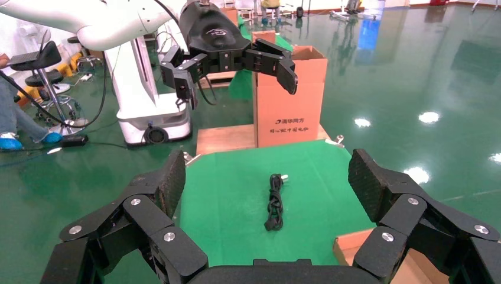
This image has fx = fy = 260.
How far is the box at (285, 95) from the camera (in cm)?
163.2
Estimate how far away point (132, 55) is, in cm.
199.6
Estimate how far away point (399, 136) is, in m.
2.15
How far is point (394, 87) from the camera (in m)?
2.90
